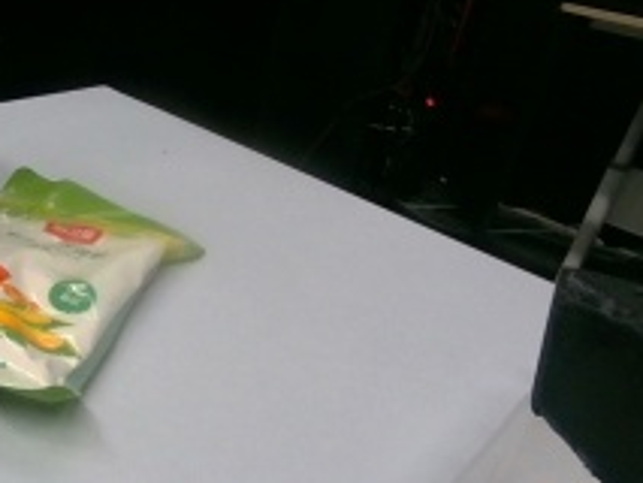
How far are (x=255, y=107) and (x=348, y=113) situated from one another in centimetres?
29.6

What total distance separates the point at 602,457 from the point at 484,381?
0.33 meters

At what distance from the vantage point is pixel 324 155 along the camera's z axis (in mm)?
2006

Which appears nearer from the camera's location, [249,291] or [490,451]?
[490,451]

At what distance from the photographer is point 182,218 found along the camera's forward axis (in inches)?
20.12

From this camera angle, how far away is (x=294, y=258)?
49.3 centimetres

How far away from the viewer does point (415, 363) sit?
0.41m

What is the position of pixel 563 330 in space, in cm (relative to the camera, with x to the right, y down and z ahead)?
(3.1, 1.2, 9.3)

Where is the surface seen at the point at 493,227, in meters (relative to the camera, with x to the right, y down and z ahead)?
(0.538, -0.041, 2.261)

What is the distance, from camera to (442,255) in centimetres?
54.6

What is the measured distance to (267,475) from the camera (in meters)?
0.30

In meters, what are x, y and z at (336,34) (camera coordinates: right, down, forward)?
(0.033, -0.579, 1.902)

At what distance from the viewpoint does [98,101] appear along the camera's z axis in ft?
2.35

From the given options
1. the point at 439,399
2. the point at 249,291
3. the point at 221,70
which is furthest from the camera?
the point at 221,70

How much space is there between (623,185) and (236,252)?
1539mm

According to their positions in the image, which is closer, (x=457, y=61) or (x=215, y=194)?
(x=215, y=194)

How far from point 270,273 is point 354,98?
1.58 metres

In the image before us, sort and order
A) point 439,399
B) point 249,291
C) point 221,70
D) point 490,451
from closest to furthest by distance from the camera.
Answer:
point 490,451 → point 439,399 → point 249,291 → point 221,70

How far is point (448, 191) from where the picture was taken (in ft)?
7.96

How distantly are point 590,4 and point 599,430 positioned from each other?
3.926ft

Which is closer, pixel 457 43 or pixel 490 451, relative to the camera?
pixel 490 451

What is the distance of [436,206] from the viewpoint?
2.35m

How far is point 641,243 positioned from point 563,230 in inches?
8.64
